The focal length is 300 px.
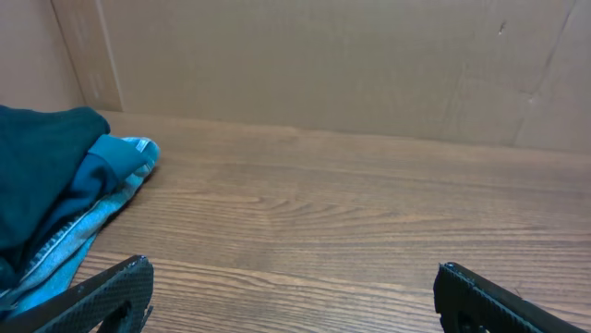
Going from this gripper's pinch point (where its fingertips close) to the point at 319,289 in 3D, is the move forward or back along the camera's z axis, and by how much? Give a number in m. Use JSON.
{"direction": "forward", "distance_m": 0.190}

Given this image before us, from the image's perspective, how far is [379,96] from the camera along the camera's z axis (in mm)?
578

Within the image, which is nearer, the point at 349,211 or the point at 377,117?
the point at 349,211

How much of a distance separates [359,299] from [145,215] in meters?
0.263

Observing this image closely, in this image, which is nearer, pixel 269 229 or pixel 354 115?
pixel 269 229

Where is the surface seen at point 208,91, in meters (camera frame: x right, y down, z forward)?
(-0.177, -0.153, 0.602)

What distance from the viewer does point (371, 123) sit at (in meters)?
0.605

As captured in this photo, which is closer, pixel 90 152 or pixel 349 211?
pixel 90 152

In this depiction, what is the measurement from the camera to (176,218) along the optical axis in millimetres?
359

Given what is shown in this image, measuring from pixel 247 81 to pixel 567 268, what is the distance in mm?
548

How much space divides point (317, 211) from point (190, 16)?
42.1cm

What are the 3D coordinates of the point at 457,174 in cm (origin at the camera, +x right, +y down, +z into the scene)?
(26.5, 1.2, 49.1)

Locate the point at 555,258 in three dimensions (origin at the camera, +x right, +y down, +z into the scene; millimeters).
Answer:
(295, 104, 338)

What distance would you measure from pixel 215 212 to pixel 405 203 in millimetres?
255

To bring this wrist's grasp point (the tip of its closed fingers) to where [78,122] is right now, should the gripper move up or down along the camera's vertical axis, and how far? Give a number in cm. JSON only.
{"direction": "up", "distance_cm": 8.3}

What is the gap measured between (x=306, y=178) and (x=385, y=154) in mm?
170

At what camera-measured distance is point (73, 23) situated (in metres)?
0.564

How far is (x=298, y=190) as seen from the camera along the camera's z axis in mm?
427

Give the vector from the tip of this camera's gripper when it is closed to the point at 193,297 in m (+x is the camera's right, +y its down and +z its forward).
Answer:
(-0.092, 0.084, 0.176)

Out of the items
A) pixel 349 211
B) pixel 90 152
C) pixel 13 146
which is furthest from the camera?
pixel 349 211

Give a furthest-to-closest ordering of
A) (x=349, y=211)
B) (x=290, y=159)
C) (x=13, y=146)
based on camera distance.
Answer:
(x=290, y=159), (x=349, y=211), (x=13, y=146)

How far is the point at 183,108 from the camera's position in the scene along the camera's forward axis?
626 mm

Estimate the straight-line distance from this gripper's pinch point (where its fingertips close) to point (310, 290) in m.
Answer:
0.206

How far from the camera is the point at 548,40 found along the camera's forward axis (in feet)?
1.673

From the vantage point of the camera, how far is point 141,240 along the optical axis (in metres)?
0.325

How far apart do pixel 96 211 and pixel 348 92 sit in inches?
17.74

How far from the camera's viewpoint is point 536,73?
53.5cm
